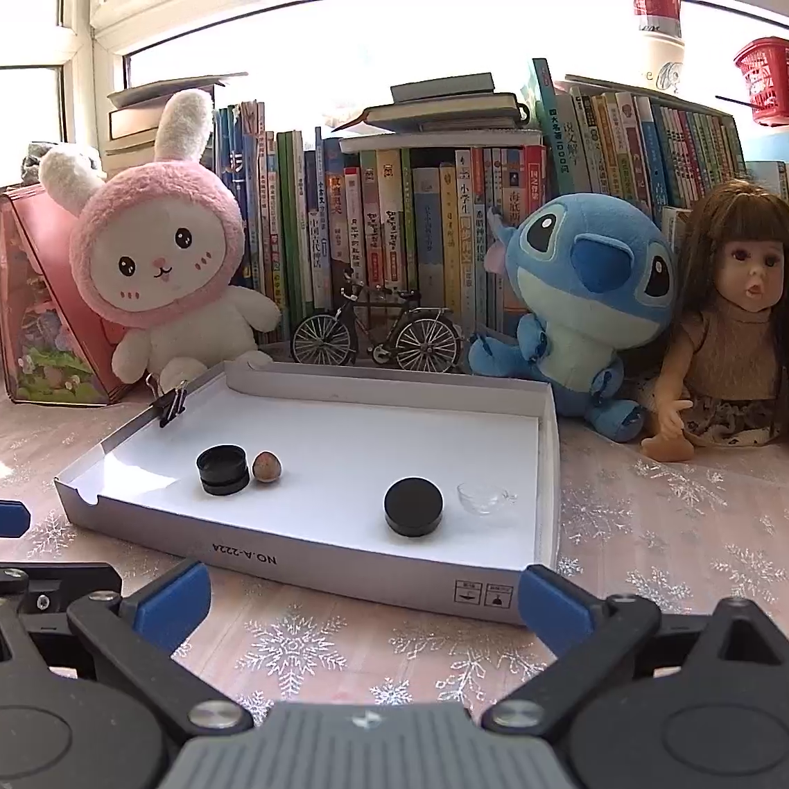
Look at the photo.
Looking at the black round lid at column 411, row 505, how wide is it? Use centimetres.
3.3
